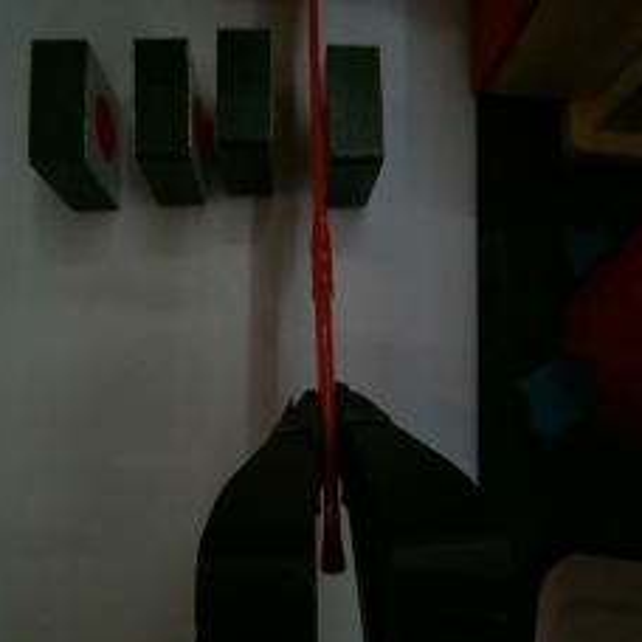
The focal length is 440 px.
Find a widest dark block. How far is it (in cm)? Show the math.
Location: (71, 105)
Endpoints: (29, 125), (116, 125)
Size in the image = 116 − 29 = 87 px
True size ≈ 3.0 cm
Depth = focal length × true size ÷ size in the image = 440 × 3.0 ÷ 87 = 15.2 cm
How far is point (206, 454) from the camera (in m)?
0.171
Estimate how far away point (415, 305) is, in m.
0.181
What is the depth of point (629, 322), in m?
0.148
